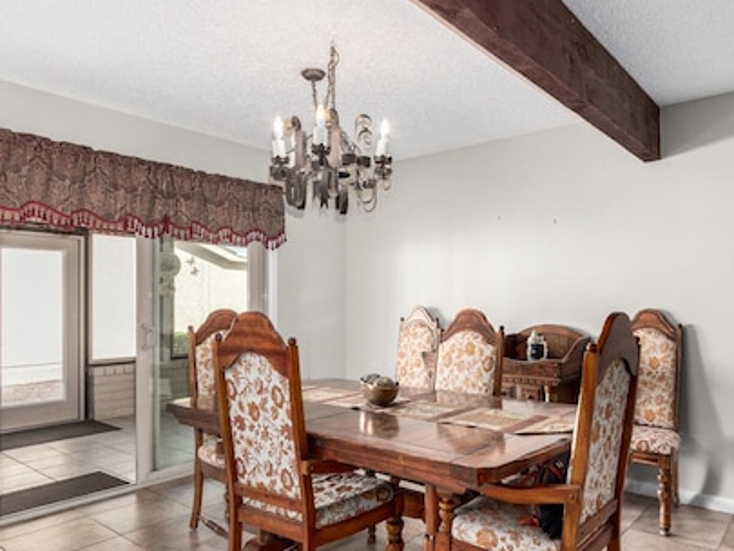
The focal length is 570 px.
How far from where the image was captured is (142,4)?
2.46 m

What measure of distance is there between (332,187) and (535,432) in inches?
50.7

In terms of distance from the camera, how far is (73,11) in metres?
2.56

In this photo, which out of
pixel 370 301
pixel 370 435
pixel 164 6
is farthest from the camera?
pixel 370 301

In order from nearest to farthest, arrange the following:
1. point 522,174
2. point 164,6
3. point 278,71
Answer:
point 164,6 < point 278,71 < point 522,174

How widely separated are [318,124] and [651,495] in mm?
2875

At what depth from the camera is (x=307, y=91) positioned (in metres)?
3.33

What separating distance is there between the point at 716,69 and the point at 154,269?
355cm

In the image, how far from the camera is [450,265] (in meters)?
4.39

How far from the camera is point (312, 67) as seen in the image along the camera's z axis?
2.96 meters

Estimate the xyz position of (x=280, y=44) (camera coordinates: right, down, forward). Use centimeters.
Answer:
(-38, -105, 274)

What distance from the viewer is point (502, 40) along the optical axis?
190cm

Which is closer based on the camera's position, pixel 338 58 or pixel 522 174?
pixel 338 58

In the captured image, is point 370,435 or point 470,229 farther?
point 470,229

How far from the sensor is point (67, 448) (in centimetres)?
488

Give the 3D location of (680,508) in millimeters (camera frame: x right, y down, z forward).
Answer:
(1822, 1352, 3063)

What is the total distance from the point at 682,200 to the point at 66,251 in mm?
5477

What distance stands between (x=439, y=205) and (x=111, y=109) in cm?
230

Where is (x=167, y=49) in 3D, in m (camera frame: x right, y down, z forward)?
(-0.92, -1.05, 2.87)

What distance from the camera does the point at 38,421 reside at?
568 centimetres

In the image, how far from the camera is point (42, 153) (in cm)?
337

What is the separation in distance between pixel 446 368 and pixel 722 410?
5.25 feet
